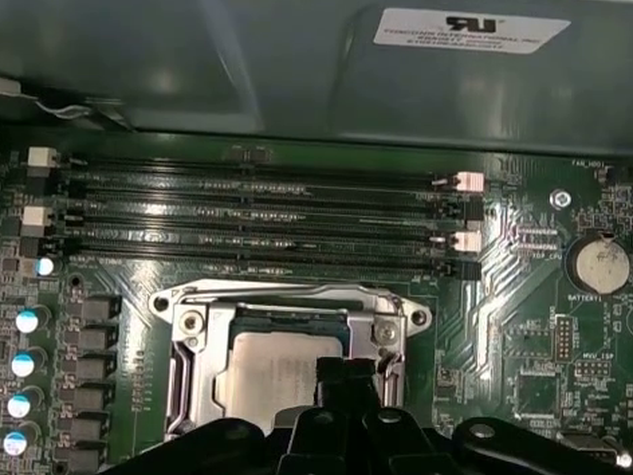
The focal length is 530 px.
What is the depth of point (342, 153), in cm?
19.8
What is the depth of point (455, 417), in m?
0.19
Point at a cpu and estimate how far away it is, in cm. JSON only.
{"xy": [266, 375], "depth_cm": 18.5}
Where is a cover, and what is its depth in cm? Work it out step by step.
Position in the image: (195, 372)
Edges: (170, 360), (417, 336)
Apparent size = √((417 - 170)² + (360 - 336)²) = 248 px
Physical size ≈ 8.9 cm
Depth = focal length × physical size / apparent size = 530 × 8.9 / 248 = 19.0 cm
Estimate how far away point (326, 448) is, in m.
0.10
